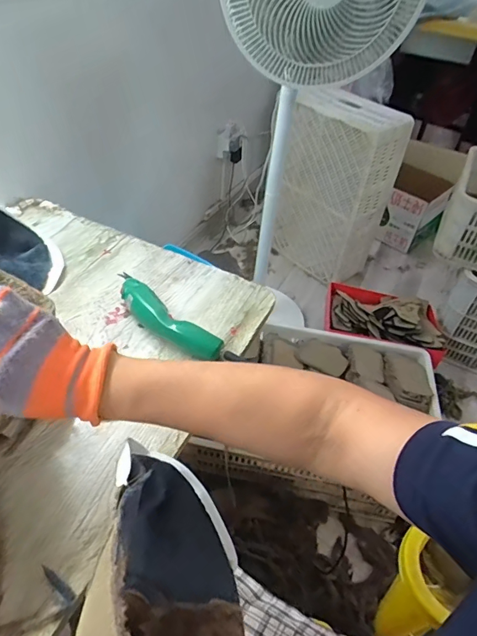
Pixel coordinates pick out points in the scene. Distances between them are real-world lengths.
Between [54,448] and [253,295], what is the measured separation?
0.405 meters

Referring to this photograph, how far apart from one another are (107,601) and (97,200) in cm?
132.8

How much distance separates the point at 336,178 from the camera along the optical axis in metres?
1.432

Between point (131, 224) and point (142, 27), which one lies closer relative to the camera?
point (142, 27)

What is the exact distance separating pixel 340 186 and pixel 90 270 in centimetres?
95.8

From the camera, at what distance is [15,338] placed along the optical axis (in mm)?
333

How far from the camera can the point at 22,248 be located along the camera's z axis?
2.530ft

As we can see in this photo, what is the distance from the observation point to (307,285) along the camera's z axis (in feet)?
5.534

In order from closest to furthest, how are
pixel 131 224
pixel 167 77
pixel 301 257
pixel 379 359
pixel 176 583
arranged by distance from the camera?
pixel 176 583, pixel 379 359, pixel 167 77, pixel 131 224, pixel 301 257

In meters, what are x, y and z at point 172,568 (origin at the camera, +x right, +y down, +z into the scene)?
(-0.057, 0.215, 0.366)

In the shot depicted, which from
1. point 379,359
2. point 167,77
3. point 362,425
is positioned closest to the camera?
point 362,425

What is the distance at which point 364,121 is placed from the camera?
1352 mm

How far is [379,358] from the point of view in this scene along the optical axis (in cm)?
115.5

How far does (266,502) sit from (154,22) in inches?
51.19

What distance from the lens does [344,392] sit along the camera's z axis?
0.350m

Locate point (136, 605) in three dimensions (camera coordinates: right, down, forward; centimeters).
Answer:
(-7.7, 21.6, 32.0)

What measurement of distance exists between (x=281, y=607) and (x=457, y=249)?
105.9 cm

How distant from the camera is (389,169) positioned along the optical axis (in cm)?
146.2

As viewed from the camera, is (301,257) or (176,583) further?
(301,257)

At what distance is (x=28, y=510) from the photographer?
18.57 inches

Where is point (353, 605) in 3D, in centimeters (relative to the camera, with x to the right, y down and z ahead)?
(23.1, 58.0, 86.1)

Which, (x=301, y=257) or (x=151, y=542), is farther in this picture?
(x=301, y=257)

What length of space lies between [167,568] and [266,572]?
0.613 meters
